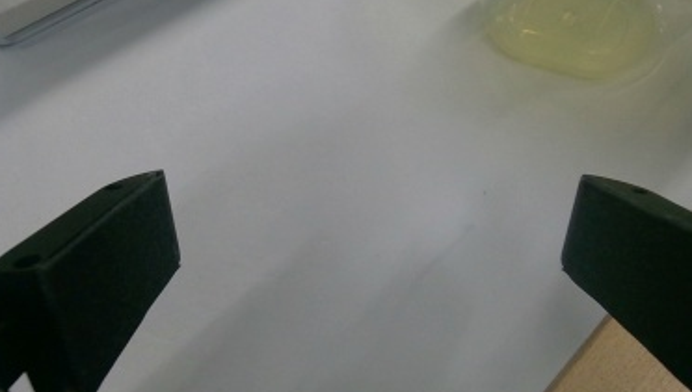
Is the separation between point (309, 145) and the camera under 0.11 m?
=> no
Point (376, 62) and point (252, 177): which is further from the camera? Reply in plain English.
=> Point (376, 62), by depth.
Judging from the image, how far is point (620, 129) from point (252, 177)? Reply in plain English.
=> Approximately 0.138 m.
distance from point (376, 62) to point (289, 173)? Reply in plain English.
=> About 0.064 m, straight-line.
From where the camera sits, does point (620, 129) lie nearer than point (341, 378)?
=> no
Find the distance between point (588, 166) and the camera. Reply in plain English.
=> I'd say 0.143 m.
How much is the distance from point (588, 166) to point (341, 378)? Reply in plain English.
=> Looks like 0.111 m.
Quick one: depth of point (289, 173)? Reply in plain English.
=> I'd estimate 0.146 m.
